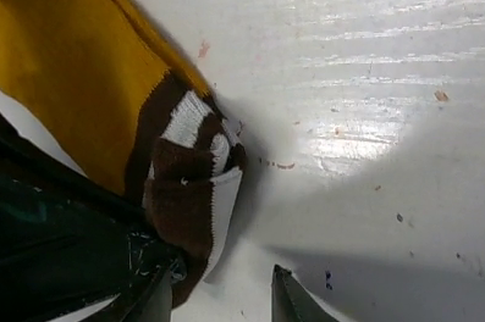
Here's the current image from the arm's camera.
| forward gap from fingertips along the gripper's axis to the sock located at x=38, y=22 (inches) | 3.9 |
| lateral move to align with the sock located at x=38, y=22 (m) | 0.074 to the left |
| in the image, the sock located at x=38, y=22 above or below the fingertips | above |
